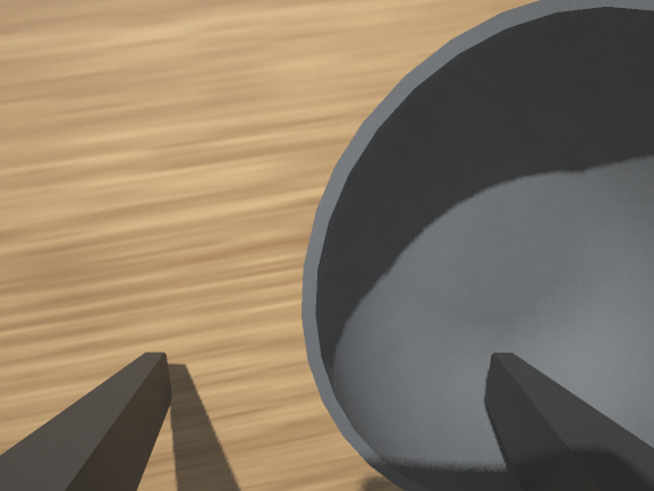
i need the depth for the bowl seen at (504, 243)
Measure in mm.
About 137 millimeters.
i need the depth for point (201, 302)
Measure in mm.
About 133 millimeters.
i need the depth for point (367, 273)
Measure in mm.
About 128 millimeters.
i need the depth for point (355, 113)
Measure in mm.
About 125 millimeters.
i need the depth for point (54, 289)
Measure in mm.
About 126 millimeters.
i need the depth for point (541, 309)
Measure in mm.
About 145 millimeters.
